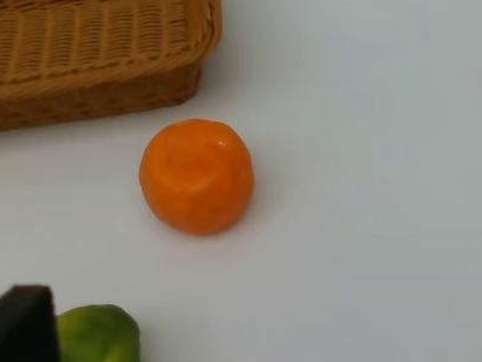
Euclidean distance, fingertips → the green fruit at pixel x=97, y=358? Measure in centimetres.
27.3 cm
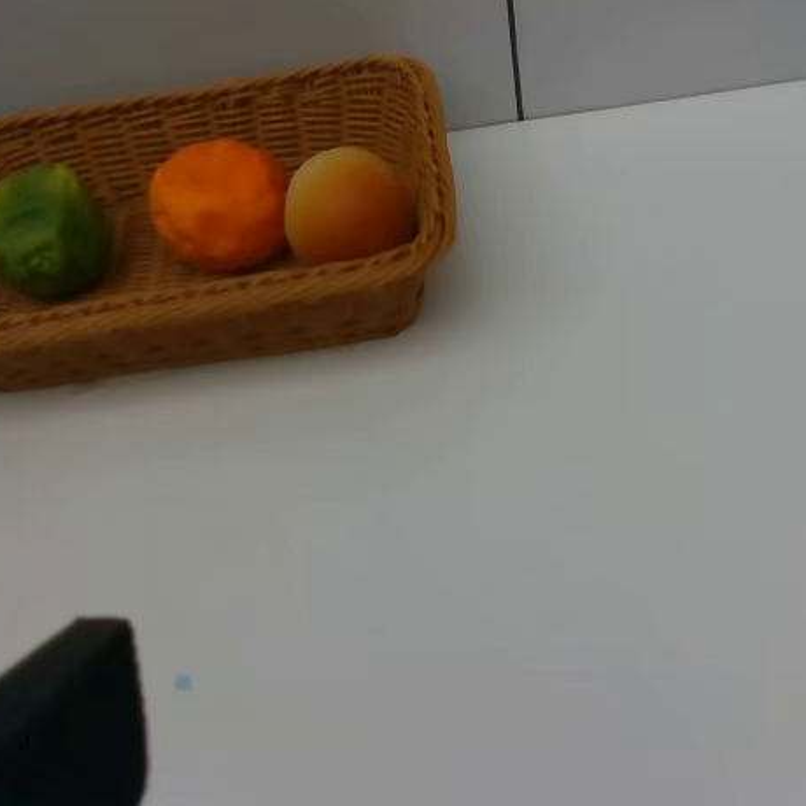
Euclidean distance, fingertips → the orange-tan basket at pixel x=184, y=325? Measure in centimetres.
40.8 cm
